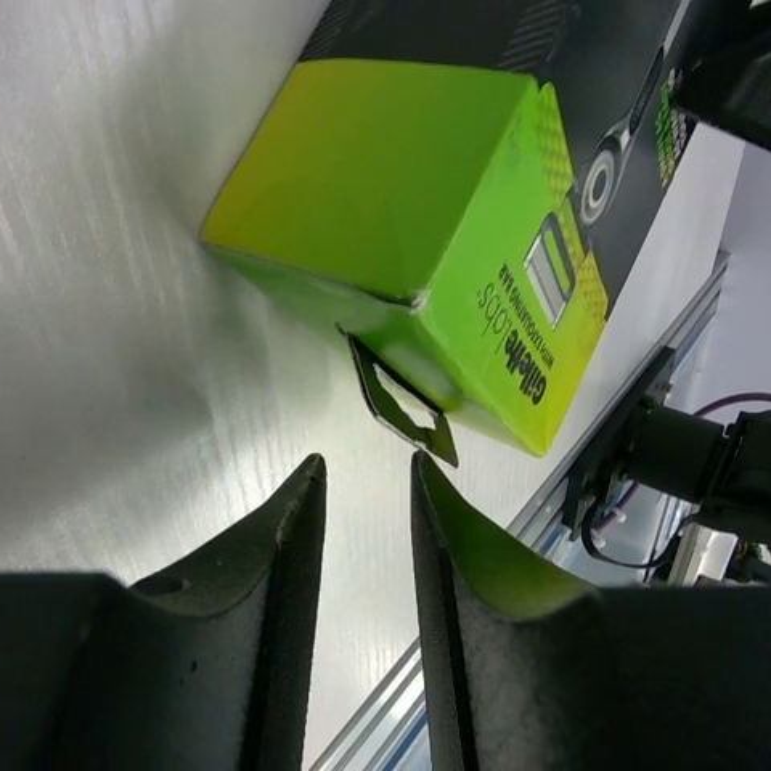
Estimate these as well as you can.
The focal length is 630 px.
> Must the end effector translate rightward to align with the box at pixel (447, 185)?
Yes.
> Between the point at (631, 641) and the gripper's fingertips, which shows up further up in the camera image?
The gripper's fingertips.
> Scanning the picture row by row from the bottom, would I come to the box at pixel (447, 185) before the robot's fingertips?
No.
